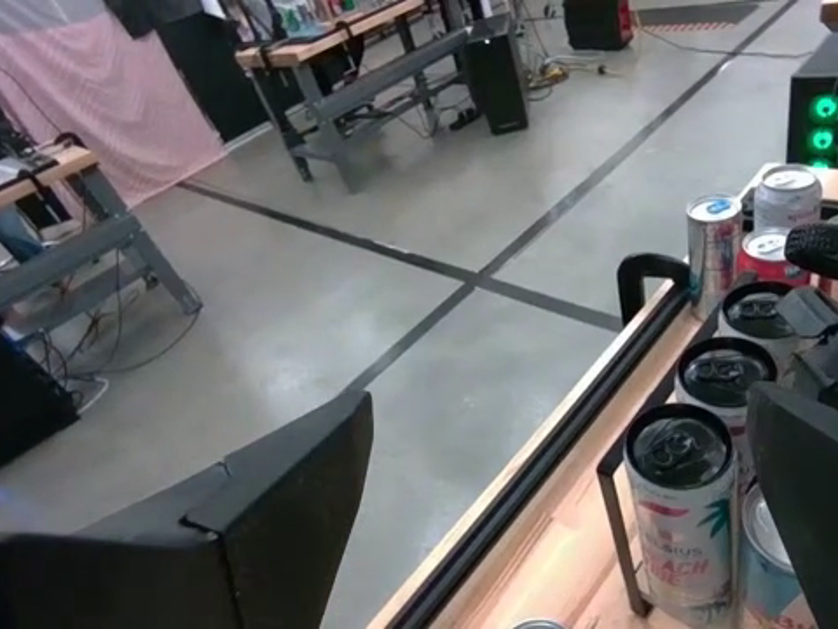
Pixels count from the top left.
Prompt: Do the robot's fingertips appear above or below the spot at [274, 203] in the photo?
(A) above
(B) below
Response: (B) below

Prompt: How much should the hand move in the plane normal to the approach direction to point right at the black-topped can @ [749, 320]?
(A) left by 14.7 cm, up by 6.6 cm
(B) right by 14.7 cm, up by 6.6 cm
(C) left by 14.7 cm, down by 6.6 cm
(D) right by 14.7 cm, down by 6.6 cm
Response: (D) right by 14.7 cm, down by 6.6 cm

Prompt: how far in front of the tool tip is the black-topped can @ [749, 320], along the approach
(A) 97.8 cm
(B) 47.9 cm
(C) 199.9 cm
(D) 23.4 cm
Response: (D) 23.4 cm

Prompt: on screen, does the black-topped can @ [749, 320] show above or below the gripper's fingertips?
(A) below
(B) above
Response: (B) above

